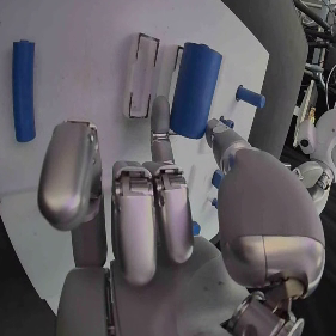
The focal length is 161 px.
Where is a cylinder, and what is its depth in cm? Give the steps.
Pixel: (195, 90)
Edge pixels: (176, 86), (213, 95)
Span in the image = √((213 - 176)² + (95 - 86)²) = 38 px
Real span ≈ 2.9 cm
Depth = focal length × real span / span in the image = 161 × 2.9 / 38 = 12.3 cm
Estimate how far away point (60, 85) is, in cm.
8.9
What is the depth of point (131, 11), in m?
0.11
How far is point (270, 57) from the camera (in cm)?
30.0
